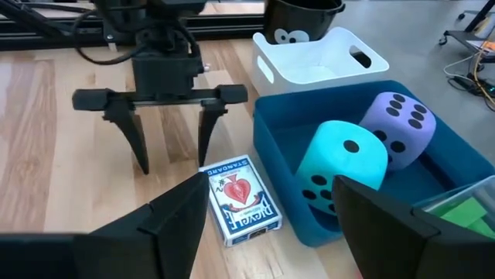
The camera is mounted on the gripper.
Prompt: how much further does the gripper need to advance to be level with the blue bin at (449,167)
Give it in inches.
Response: 9 in

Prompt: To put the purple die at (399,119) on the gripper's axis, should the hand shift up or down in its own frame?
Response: down

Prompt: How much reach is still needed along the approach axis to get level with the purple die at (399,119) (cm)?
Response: 20 cm

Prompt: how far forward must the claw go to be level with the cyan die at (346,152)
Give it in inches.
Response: 6 in

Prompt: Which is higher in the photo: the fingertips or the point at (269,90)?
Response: the point at (269,90)

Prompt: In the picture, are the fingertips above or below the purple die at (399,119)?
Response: below

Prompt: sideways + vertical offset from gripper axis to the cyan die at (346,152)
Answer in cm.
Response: right 9 cm and down 5 cm

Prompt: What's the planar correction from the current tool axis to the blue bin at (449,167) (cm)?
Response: right 27 cm and down 10 cm

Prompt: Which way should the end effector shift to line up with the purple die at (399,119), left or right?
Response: right

